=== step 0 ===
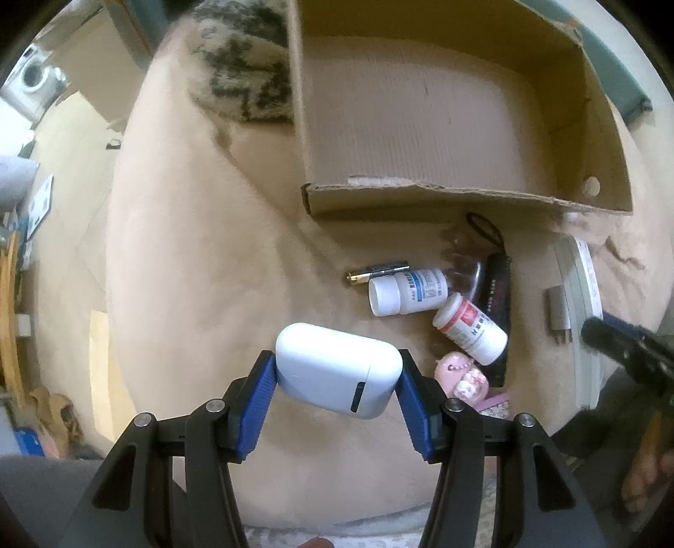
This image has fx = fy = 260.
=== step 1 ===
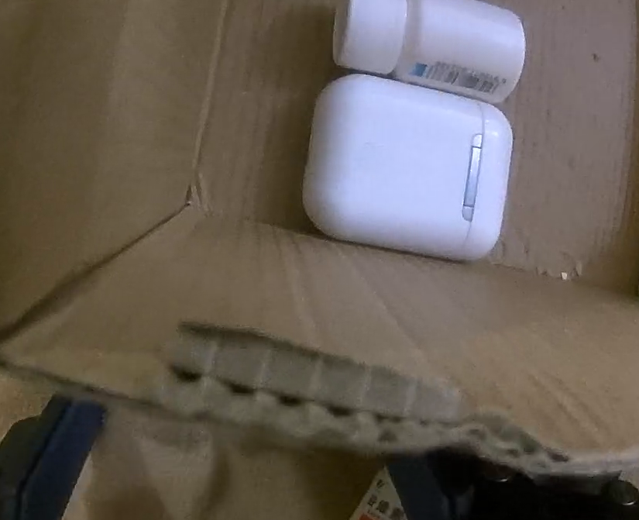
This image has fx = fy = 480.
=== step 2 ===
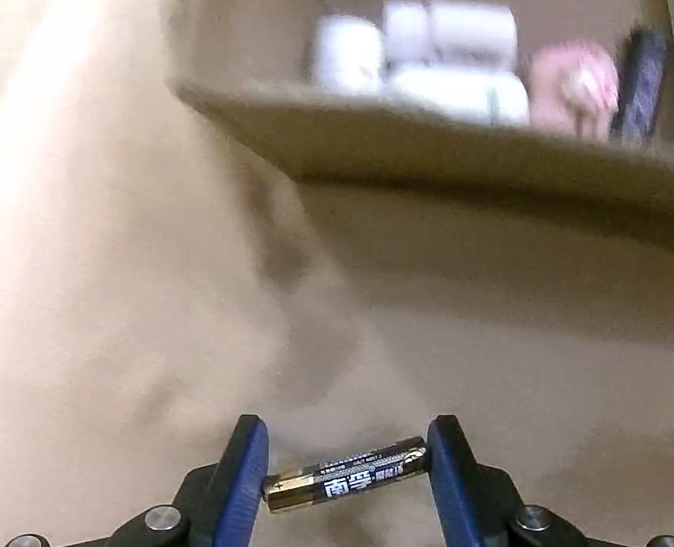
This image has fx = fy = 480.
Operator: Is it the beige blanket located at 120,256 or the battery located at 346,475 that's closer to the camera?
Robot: the battery
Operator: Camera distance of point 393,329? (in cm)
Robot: 14.9 centimetres
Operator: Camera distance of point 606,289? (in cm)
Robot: 14.5 centimetres
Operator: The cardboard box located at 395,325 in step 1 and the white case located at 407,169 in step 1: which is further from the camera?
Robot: the white case
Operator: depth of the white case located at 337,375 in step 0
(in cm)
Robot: 9.7 centimetres
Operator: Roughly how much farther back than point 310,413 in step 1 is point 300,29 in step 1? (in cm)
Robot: 8.3 centimetres
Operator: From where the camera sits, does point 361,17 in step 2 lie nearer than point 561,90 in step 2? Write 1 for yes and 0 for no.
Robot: 0
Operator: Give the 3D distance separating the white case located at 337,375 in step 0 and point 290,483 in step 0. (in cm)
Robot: 12.6 centimetres
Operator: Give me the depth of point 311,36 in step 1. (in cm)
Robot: 11.7 centimetres
